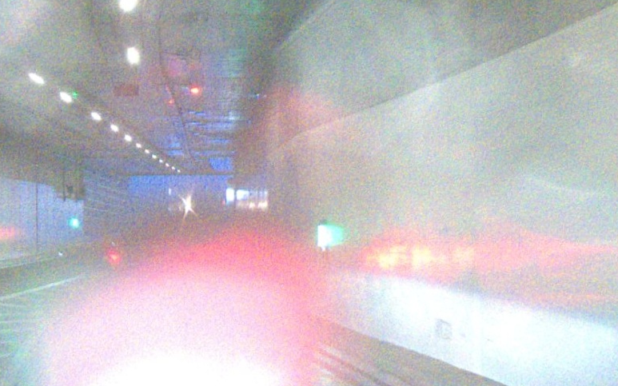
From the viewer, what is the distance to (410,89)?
625 inches

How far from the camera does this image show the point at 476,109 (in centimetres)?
1337

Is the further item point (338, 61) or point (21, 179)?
point (21, 179)

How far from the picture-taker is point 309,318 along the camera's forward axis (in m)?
21.3

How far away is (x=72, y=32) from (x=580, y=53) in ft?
53.0

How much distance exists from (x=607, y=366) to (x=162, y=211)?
13159 millimetres

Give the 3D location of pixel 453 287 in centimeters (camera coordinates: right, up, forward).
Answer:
(158, -98, 1415)

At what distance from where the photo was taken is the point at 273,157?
1155 inches

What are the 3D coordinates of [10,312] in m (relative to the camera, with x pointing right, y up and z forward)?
(-5.33, -2.04, 22.99)

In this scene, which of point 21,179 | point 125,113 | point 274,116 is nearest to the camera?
point 274,116

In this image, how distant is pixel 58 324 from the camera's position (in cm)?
2035

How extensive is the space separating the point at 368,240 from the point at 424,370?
14.8 feet

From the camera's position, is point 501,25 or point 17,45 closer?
point 501,25

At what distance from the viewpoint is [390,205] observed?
55.0 ft

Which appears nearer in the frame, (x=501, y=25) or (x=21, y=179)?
(x=501, y=25)

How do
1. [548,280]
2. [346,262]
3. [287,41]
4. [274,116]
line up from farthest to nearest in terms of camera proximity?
1. [274,116]
2. [287,41]
3. [346,262]
4. [548,280]

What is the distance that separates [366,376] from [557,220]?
3.65 metres

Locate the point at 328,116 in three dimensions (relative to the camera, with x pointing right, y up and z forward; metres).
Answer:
(0.31, 1.17, 20.70)

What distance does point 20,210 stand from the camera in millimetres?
52600

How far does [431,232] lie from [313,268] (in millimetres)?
7237

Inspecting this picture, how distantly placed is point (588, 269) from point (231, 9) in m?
13.1

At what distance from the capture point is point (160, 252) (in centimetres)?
2196

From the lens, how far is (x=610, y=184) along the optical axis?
9.60m
